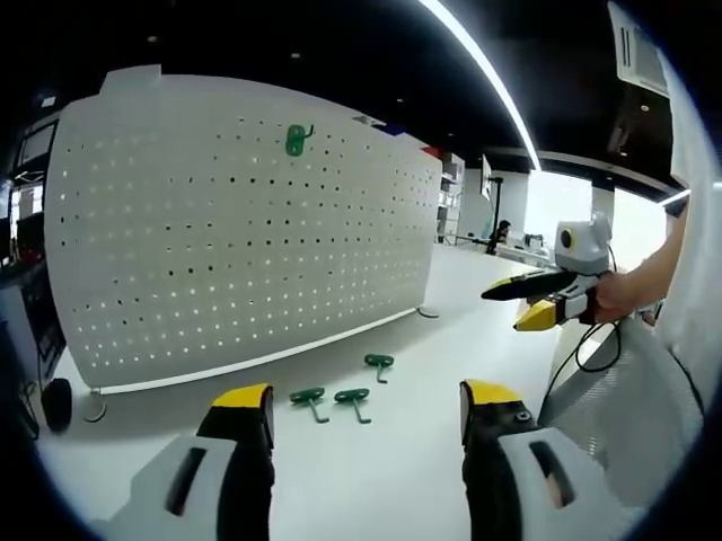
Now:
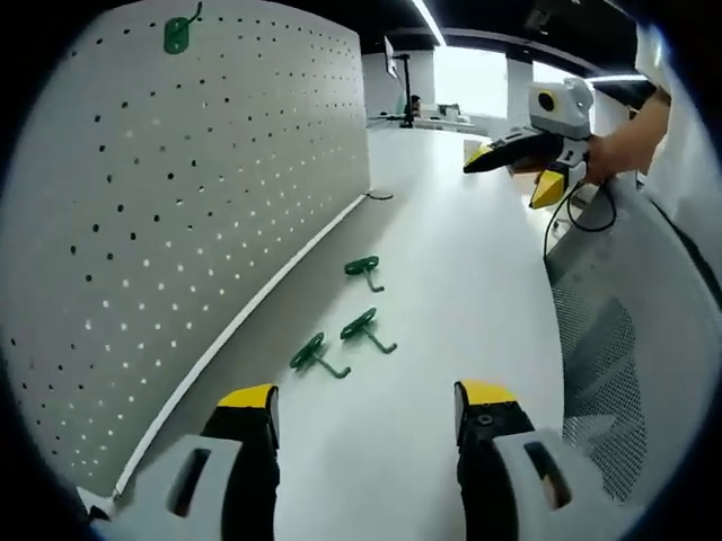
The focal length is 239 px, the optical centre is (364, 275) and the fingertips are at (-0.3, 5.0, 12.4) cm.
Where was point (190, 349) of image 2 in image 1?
[212, 358]
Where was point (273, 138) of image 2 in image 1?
[349, 242]
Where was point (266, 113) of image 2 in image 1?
[349, 221]
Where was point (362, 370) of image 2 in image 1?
[338, 425]
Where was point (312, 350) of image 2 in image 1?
[310, 397]
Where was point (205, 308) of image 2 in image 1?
[237, 339]
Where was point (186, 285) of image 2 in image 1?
[231, 318]
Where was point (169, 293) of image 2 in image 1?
[218, 315]
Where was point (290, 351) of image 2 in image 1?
[294, 389]
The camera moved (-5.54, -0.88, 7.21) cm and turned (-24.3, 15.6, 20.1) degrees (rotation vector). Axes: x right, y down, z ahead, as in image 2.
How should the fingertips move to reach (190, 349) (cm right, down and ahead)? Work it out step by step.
Same point in image 1: (212, 358)
Lens distortion: too large to triangulate
Depth by eye ≈ 18.5 cm
Right of the camera ≈ -17.6 cm
Down from the camera ≈ 7.5 cm
Offset = (right, down, depth) - fingertips = (-17.6, 7.5, 18.5) - (-0.3, 5.0, 12.4) = (-17.3, 2.5, 6.1) cm
Between the fingers? no
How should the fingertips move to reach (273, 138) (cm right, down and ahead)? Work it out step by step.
Same point in image 1: (349, 242)
Lens distortion: too large to triangulate
Depth by eye ≈ 22.8 cm
Right of the camera ≈ -10.5 cm
Down from the camera ≈ -15.9 cm
Offset = (right, down, depth) - fingertips = (-10.5, -15.9, 22.8) - (-0.3, 5.0, 12.4) = (-10.2, -20.9, 10.4) cm
Between the fingers? no
